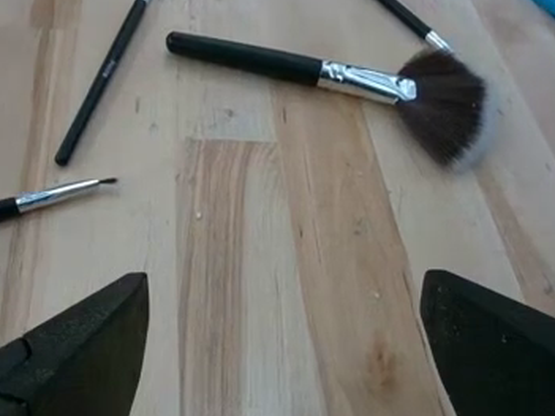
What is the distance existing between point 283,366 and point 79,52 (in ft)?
0.521

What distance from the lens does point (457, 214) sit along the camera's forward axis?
212mm

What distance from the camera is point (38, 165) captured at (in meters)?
0.184

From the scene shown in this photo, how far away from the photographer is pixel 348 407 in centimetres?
15.9

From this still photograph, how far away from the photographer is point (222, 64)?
9.06 inches

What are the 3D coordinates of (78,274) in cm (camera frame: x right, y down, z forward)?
(-6.6, 2.2, 16.5)

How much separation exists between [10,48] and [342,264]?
0.551 ft

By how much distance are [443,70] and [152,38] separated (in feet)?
0.447

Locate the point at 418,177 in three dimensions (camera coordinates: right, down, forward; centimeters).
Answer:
(5.8, -1.3, 21.8)

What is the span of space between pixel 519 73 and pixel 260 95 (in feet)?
0.466

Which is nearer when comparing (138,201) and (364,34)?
(138,201)

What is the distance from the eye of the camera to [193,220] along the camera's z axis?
185 mm

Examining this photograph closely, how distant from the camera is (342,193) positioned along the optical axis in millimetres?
206

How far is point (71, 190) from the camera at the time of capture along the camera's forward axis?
0.586 ft

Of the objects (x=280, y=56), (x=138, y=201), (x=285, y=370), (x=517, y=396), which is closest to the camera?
(x=517, y=396)

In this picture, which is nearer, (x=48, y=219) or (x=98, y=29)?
(x=48, y=219)

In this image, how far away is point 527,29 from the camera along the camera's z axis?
0.299m

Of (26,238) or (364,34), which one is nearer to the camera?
(26,238)

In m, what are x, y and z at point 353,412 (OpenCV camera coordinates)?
(0.023, 0.062, 0.159)

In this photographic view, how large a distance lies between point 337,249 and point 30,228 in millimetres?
109

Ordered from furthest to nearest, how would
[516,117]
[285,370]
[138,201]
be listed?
[516,117], [138,201], [285,370]

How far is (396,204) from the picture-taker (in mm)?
208

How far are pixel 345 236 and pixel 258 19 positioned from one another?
12.7 cm
